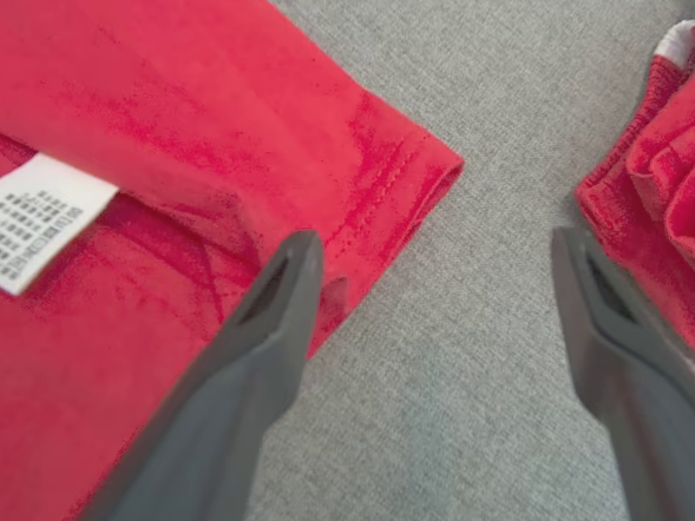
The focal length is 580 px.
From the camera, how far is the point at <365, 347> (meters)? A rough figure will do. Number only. 0.17
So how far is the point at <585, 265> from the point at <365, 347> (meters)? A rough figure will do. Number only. 0.09
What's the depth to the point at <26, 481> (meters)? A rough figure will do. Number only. 0.14
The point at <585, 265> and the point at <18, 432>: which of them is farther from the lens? point at <18, 432>
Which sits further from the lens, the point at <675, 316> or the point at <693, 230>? point at <675, 316>
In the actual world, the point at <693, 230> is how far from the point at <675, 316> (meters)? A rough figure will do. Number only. 0.04
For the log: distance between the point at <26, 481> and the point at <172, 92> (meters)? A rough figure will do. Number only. 0.10
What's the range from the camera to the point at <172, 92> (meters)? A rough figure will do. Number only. 0.15
